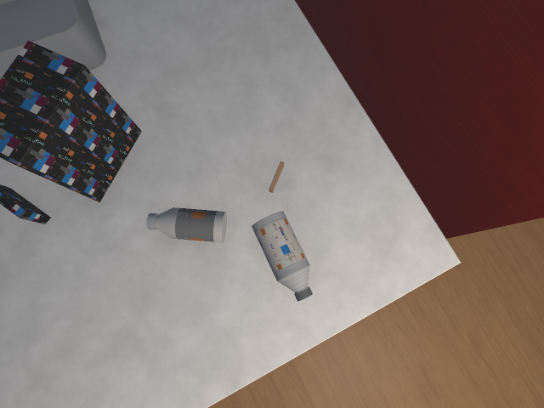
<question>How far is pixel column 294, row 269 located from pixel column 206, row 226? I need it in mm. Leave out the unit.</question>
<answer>170</answer>
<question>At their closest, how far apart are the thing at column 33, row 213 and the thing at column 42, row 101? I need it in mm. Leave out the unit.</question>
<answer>60</answer>
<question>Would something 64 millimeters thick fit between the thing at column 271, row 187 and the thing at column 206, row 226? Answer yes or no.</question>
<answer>yes</answer>
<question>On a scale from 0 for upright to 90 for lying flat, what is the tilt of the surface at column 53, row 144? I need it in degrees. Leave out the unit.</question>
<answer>0</answer>
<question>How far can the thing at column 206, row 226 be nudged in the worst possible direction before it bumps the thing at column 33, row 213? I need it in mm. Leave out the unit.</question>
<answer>200</answer>
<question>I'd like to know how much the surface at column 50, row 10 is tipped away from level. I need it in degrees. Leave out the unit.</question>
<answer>0</answer>
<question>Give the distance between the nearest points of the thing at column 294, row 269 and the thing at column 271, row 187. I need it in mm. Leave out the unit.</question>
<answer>48</answer>
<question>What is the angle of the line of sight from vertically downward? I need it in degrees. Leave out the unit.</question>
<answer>12</answer>
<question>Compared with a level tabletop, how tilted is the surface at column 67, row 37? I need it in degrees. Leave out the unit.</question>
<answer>90</answer>
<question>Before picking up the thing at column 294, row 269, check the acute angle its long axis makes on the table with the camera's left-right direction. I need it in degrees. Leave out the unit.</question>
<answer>65</answer>
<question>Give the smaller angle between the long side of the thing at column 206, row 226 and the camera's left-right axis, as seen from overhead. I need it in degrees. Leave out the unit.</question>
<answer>5</answer>
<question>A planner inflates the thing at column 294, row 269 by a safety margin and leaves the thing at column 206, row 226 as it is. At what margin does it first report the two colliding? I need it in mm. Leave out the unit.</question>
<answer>50</answer>
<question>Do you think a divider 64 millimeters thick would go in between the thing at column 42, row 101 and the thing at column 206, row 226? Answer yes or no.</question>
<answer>yes</answer>
